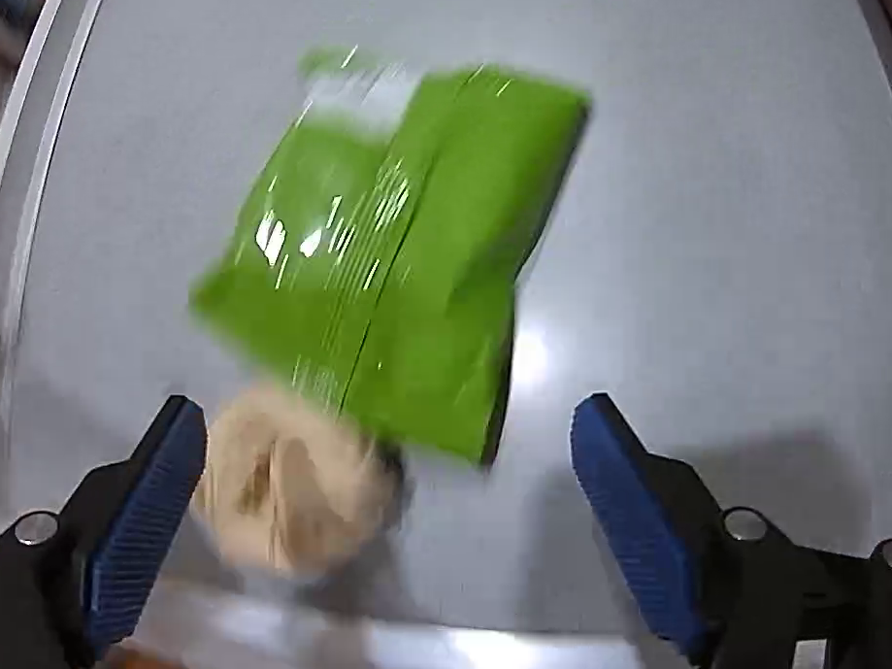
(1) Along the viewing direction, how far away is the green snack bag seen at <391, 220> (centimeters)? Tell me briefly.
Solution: The green snack bag seen at <391, 220> lies at roughly 15.1 centimeters from the camera.
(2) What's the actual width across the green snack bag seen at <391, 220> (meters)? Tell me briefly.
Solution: The green snack bag seen at <391, 220> is roughly 0.077 meters across.
